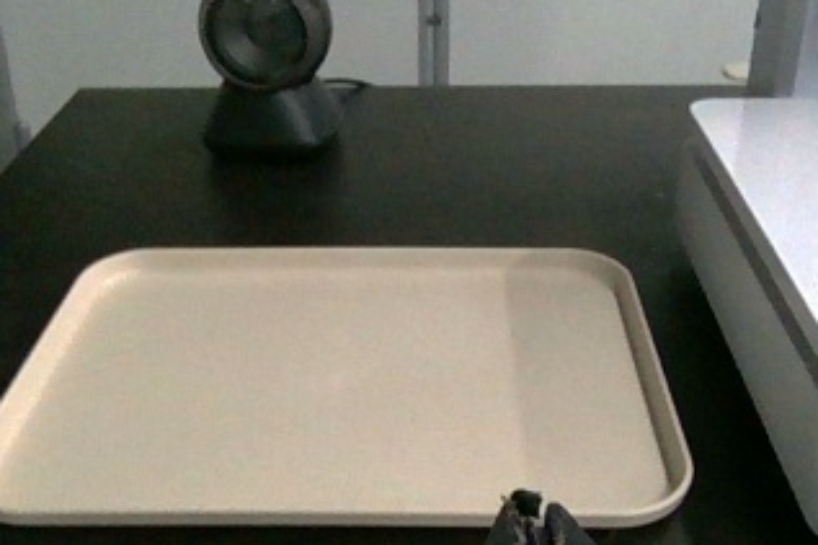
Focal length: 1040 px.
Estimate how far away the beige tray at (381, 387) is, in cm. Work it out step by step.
Actual span: about 30.2 cm
Endpoints: (9, 387), (664, 387)
Span in pixels = 664 - 9 = 655 px
Depth = focal length * actual span / span in pixels = 1040 * 30.2 / 655 = 48.0 cm
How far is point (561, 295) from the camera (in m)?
0.566
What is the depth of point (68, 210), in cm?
67.3
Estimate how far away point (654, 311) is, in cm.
55.8
